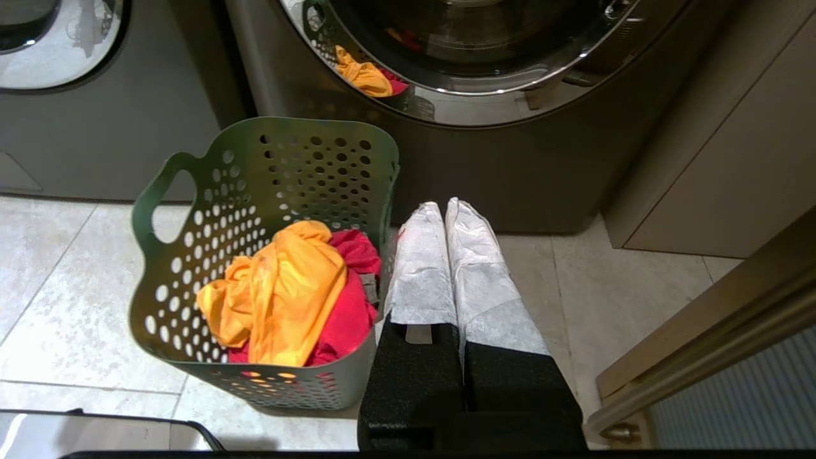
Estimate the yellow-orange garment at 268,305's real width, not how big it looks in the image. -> ~21.2 centimeters
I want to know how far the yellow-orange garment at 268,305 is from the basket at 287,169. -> ~23.8 centimeters
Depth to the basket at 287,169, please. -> ~70.9 centimeters
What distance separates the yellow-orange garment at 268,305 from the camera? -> ~60.6 centimeters
